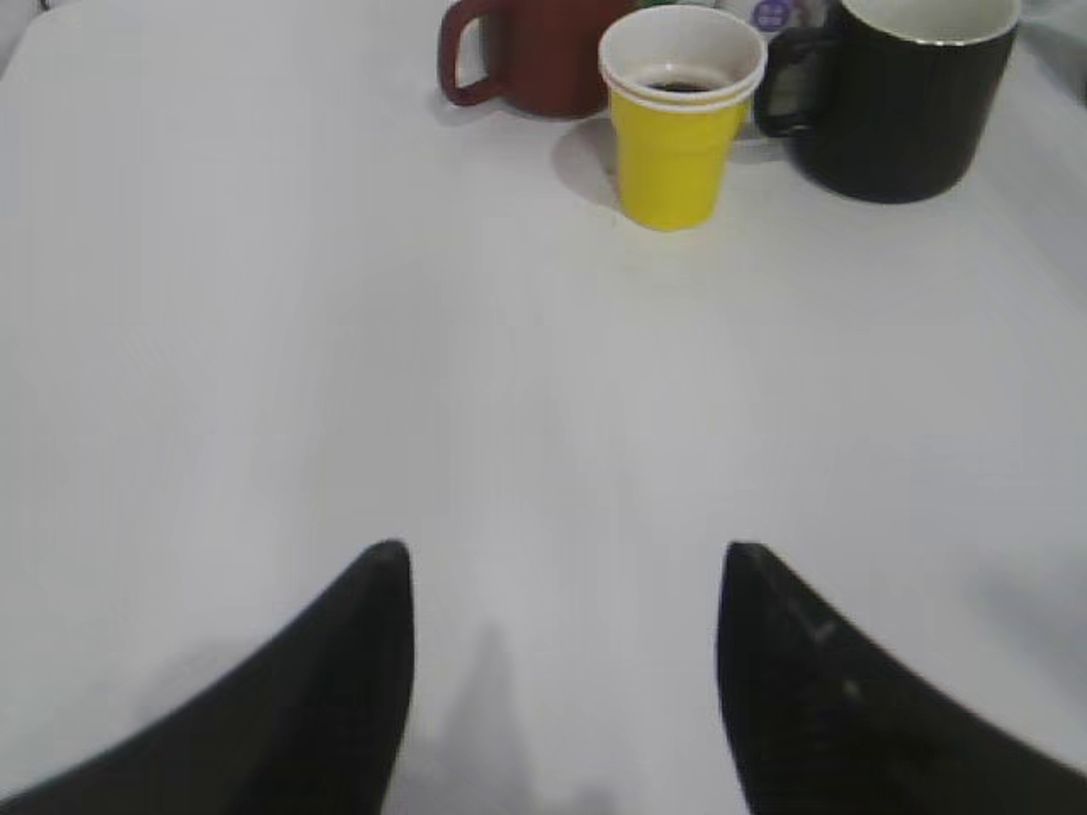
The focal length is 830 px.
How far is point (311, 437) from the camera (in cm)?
34.3
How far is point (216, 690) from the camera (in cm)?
8.1
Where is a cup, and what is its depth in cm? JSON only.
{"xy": [681, 67], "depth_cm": 39.5}
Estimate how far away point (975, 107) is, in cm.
37.8
